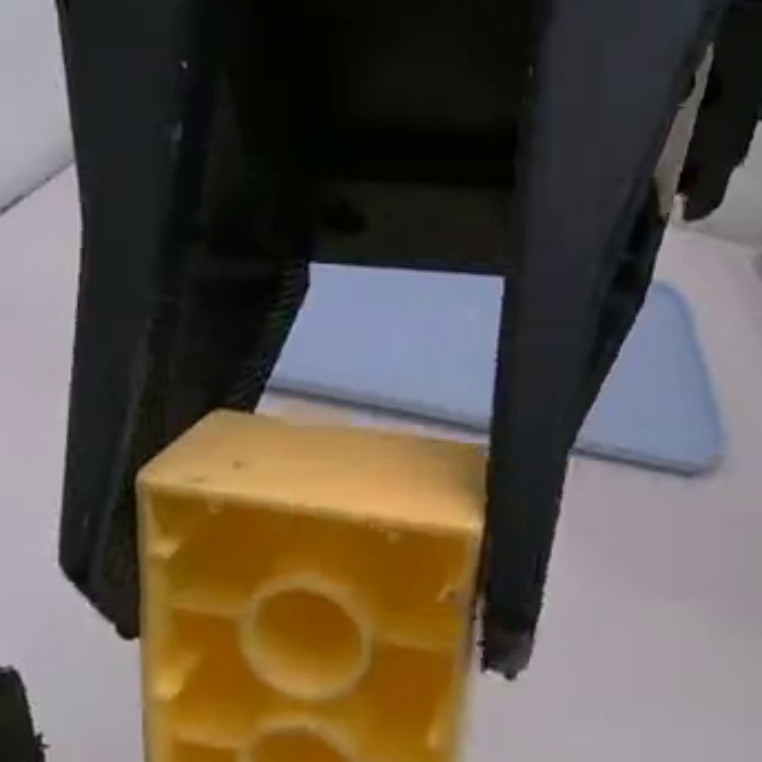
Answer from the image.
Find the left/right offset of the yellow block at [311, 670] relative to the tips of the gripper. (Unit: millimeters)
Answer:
left by 14 mm
